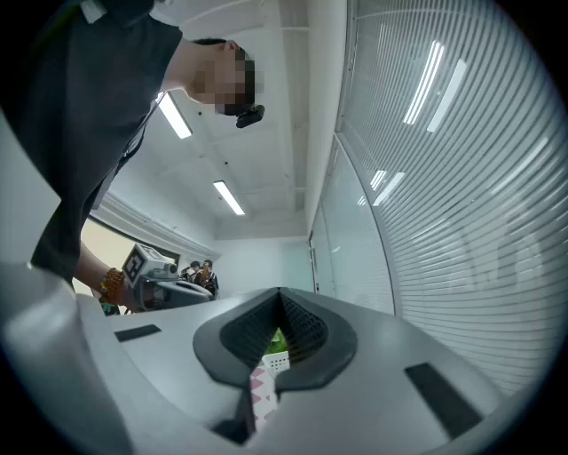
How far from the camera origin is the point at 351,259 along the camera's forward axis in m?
1.125

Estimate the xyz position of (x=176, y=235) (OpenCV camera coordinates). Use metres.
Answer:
(-2.340, 0.214, 2.523)

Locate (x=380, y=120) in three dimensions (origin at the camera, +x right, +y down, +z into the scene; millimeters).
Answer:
(503, -537, 489)

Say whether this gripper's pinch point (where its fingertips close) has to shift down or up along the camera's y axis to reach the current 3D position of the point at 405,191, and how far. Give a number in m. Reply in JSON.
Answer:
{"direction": "up", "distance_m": 0.197}

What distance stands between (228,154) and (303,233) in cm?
310.8

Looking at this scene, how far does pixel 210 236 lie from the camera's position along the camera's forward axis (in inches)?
164.10

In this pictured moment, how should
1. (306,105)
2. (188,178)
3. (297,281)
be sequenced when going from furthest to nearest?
(297,281)
(188,178)
(306,105)

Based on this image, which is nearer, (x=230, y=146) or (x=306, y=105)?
(x=306, y=105)

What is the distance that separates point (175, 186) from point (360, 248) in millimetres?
3950

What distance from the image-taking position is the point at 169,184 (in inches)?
102.16

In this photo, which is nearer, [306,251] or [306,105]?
[306,105]

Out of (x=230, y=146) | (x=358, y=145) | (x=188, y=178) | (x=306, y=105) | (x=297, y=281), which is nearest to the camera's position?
(x=358, y=145)

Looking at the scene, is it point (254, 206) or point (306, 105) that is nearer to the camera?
point (306, 105)

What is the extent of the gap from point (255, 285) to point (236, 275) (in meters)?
0.697

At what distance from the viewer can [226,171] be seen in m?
2.790

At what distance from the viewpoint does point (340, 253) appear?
1473mm

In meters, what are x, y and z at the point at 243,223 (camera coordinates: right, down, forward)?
(-1.371, -0.067, 4.698)

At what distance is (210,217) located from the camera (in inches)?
166.21

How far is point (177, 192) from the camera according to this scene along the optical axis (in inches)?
112.60

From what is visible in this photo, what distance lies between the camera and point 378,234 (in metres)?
0.669

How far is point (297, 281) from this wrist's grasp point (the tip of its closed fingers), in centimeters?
395.6

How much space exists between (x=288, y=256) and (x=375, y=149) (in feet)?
12.217

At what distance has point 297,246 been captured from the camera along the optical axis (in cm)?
415.0

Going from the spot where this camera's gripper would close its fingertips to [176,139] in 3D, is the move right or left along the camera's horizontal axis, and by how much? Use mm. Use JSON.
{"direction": "left", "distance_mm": 2108}

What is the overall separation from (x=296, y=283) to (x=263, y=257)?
1.307m

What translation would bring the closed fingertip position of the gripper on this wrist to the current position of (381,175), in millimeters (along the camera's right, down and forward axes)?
(539, -321, 494)

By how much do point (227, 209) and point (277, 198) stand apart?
171.9 cm
